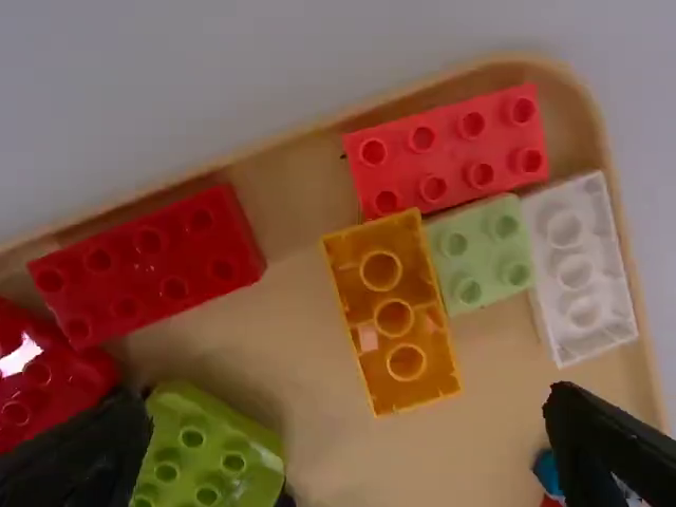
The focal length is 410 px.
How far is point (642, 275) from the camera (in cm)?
16.2
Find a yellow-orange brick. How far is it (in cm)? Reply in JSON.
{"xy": [393, 318], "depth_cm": 13.3}
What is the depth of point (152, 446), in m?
0.136
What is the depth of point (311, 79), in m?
0.139
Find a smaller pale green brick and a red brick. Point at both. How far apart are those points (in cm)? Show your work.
Smaller pale green brick: pixel (481, 255), depth ~ 13.4 cm
Red brick: pixel (454, 148), depth ~ 13.4 cm
Difference across the image ~ 3.6 cm
Depth difference = 13.4 - 13.4 = 0.0 cm
Total distance = sqrt(difference across the image**2 + depth difference**2) = sqrt(3.6**2 + 0.0**2) = 3.6 cm
